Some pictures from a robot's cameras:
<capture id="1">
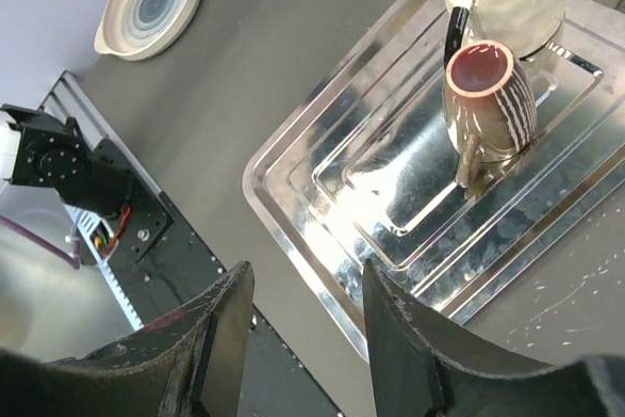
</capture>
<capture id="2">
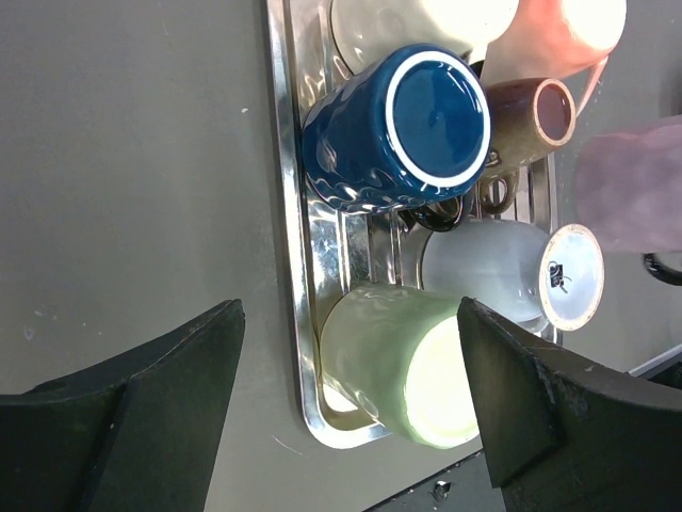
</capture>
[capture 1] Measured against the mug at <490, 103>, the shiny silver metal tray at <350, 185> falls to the left in the image.
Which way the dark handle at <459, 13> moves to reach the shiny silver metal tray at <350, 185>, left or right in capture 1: left.
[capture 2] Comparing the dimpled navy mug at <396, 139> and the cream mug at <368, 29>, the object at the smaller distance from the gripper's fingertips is the dimpled navy mug.
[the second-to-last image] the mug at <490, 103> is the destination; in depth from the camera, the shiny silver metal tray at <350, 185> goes closer
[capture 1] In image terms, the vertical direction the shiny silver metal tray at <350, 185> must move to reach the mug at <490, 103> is up.
